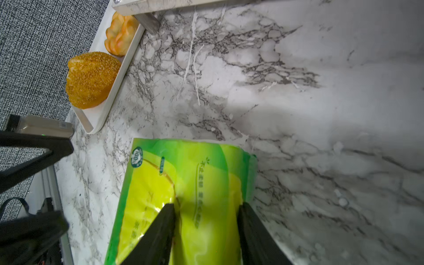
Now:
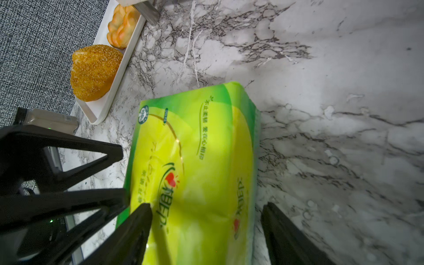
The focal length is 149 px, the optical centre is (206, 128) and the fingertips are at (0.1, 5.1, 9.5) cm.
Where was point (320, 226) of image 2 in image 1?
out of view
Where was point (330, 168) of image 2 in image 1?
[339, 209]
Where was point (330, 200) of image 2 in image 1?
[339, 245]
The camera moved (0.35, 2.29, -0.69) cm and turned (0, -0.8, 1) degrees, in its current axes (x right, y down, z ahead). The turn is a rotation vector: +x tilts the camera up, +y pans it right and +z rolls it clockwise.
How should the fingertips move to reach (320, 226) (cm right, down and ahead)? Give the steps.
Same point in image 1: out of view, so can't triangulate
Depth ≈ 10.1 cm
Right of the camera ≈ 7.8 cm
Down from the camera ≈ 6.2 cm
From the fingertips = (right, down, depth) - fingertips = (7.8, 6.2, 10.1) - (0.1, 5.1, 9.5) = (7.7, 1.1, 0.6) cm
Between the fingers? no
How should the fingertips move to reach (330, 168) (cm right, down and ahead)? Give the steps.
Same point in image 1: (339, 209)
Lens distortion: small
Without the rotation = (339, 209) rotated by (0, 0.8, -1) degrees = (344, 208)
Parallax in y = 208 - 168 = 40 px
Pixels from centre = 208 - 128 = 80 px
Depth = (focal length × move down - pixels from centre × move ahead) / parallax = (149 × 2.29 - 80 × (-0.69)) / 40 = (341.21 - (-55.2)) / 40 = 396.41 / 40 = 9.9 cm
Right of the camera ≈ 8.3 cm
Down from the camera ≈ 2.5 cm
From the fingertips = (right, down, depth) - fingertips = (8.3, 2.5, 9.9) - (0.1, 5.1, 9.5) = (8.2, -2.6, 0.4) cm
Between the fingers? no
